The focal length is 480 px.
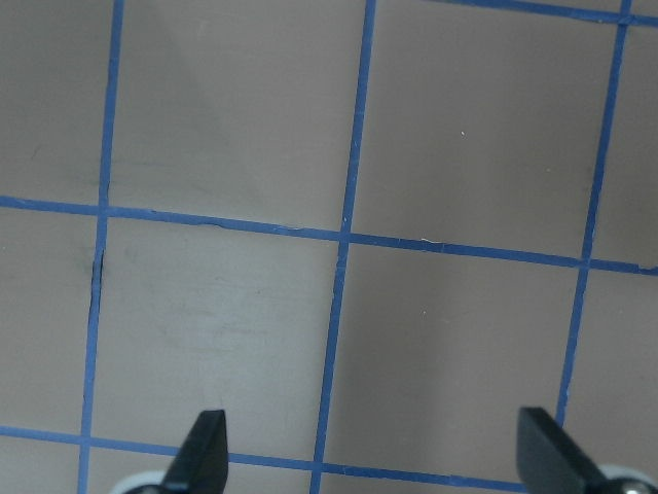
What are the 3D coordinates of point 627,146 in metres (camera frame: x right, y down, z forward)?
(0.288, -0.098, 0.465)

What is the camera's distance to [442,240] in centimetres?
47.3

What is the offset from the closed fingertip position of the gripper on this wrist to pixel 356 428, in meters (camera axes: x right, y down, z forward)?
(0.011, 0.129, 0.327)

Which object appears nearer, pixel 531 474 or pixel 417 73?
pixel 531 474

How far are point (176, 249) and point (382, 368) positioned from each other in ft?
0.79

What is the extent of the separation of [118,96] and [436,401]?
1.439 feet

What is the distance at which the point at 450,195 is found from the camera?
0.47 meters

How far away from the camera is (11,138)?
46.6 cm

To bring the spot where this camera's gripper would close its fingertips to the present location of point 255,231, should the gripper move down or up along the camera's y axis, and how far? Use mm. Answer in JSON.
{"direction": "up", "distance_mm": 73}

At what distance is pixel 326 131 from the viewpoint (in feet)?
1.52

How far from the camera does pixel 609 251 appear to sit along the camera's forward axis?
0.47m

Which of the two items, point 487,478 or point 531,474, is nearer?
point 531,474

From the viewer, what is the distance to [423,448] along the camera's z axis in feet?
1.60

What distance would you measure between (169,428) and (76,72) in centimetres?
36.7

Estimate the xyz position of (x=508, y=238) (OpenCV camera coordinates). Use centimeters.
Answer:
(17.3, -0.8, 47.2)

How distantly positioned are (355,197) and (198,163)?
6.19 inches

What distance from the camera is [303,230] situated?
472 millimetres

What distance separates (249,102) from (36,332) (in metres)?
0.32

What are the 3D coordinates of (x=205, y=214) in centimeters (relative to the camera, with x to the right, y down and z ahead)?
(-12.7, -3.1, 47.1)

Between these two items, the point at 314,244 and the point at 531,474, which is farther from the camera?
the point at 314,244

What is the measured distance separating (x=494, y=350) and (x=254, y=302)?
247 millimetres

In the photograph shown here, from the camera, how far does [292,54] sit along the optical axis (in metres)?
0.46

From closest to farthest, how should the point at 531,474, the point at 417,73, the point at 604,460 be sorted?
the point at 531,474 → the point at 417,73 → the point at 604,460

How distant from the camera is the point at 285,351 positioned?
1.582ft

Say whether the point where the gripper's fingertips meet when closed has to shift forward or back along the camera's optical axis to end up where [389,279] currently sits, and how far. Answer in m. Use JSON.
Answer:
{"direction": "forward", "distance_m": 0.315}

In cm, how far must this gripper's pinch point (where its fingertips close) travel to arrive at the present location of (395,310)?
32.2

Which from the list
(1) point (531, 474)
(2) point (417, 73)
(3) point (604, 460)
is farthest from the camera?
(3) point (604, 460)
